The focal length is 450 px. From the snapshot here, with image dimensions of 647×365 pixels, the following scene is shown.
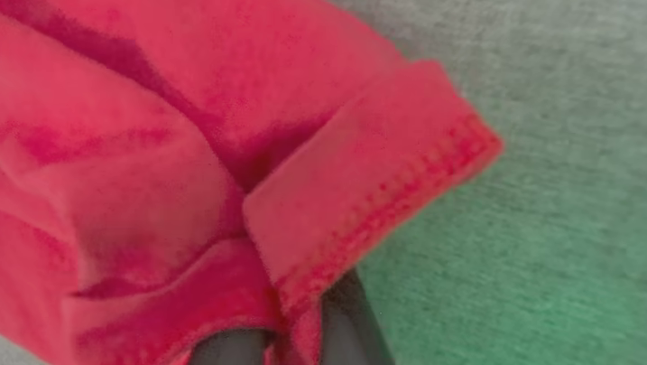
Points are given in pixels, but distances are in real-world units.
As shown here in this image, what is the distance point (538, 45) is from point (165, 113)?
2.85 inches

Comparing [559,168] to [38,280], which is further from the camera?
[38,280]

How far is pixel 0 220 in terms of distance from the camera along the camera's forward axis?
0.398 feet

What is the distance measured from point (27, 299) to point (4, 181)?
35mm

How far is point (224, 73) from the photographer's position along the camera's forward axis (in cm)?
8.9

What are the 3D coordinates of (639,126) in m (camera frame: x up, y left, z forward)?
(0.010, -0.054, 0.080)

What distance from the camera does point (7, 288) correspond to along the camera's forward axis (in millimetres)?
125

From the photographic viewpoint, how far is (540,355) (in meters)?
0.095

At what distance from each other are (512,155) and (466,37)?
0.077 ft

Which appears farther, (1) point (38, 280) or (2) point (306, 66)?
(1) point (38, 280)

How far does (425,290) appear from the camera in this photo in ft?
0.321

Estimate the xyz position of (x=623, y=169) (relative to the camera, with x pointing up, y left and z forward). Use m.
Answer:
(0.002, -0.052, 0.083)

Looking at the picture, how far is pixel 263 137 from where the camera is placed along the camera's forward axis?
0.091 m

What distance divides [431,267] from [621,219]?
3.5 cm

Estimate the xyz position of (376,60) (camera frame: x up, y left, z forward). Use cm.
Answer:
(2.2, -1.0, 8.0)

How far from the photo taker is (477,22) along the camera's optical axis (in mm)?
82

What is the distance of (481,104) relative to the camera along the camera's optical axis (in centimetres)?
8.5

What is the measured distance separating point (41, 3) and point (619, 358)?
14.3cm

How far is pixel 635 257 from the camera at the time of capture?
3.39 inches

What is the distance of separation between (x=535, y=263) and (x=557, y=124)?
27 millimetres

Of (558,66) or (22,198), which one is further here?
(22,198)
